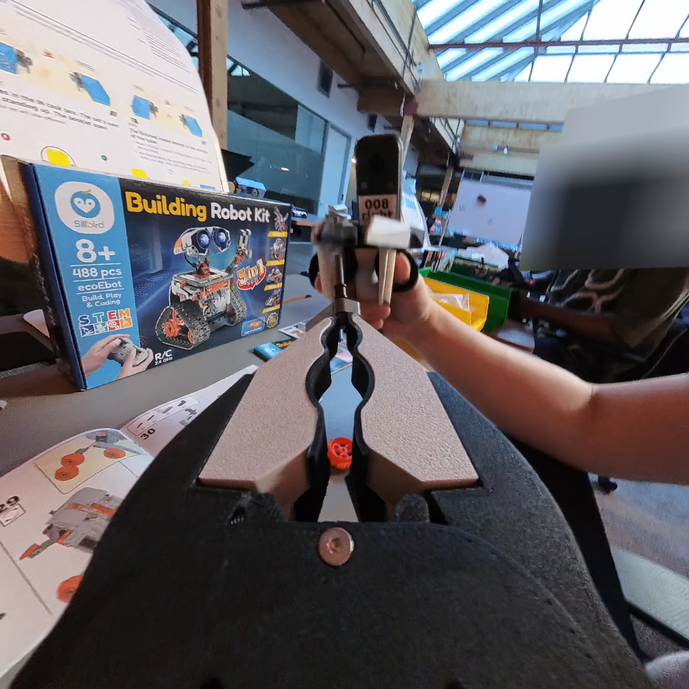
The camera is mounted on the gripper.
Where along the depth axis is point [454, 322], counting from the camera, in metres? 0.341
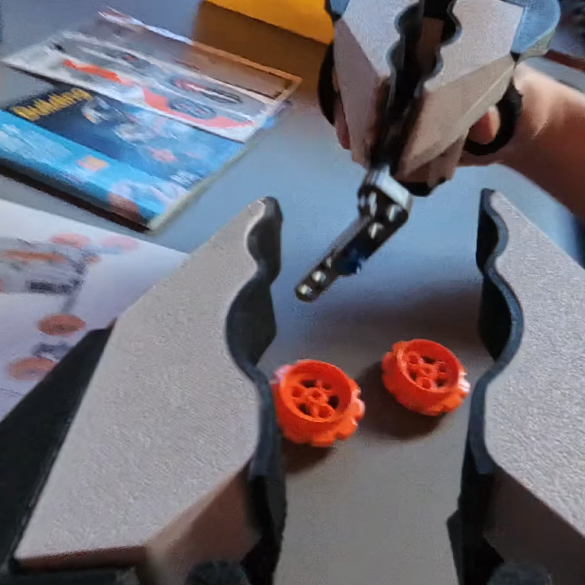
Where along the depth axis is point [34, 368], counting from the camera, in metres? 0.248
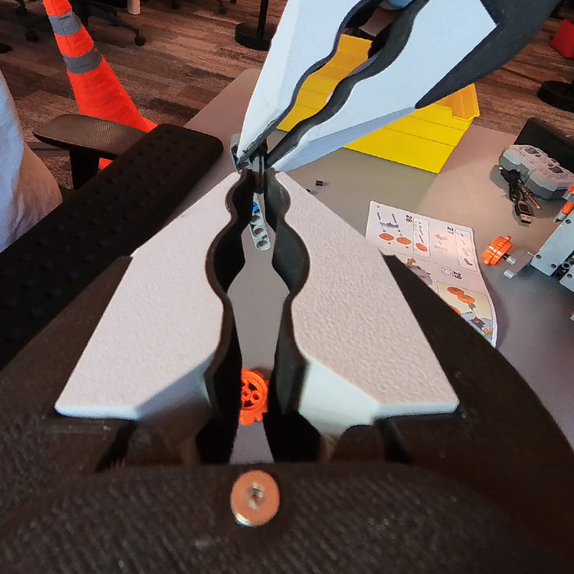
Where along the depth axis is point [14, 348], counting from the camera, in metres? 0.295
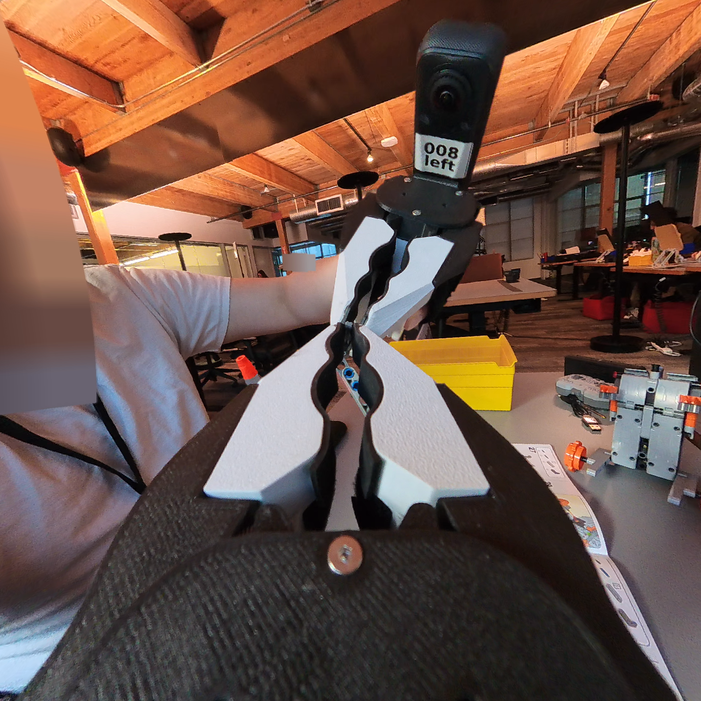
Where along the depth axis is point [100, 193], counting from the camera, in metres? 3.917
